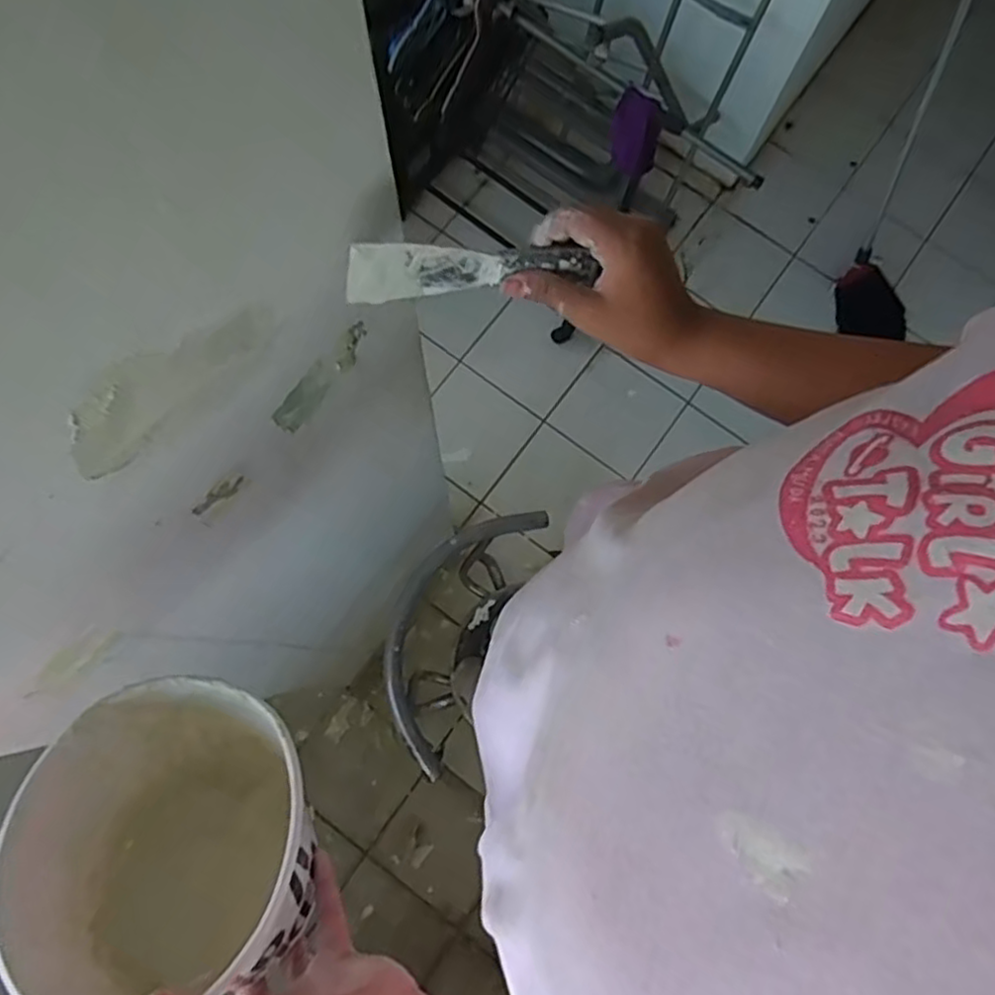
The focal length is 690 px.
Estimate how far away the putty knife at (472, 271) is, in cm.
44.2
